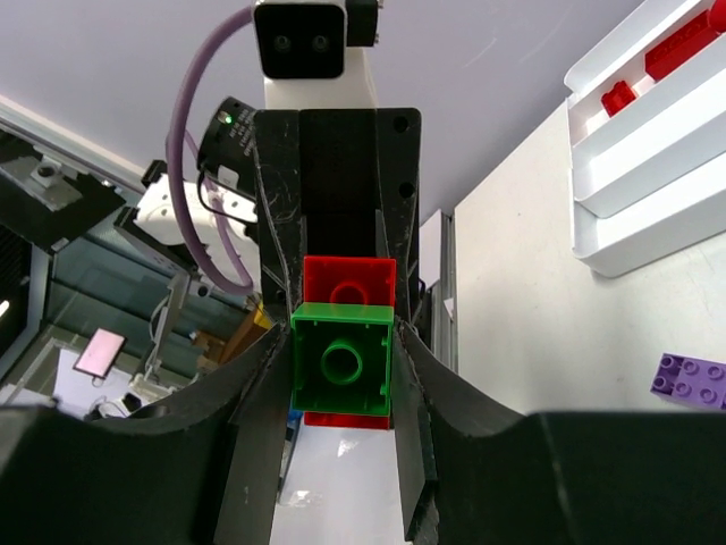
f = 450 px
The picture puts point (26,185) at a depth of 32.3 inches.
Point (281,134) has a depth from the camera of 8.1 inches.
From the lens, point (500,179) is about 28.2 inches away.
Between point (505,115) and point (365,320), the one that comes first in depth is point (365,320).
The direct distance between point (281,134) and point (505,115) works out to 24.2 inches.
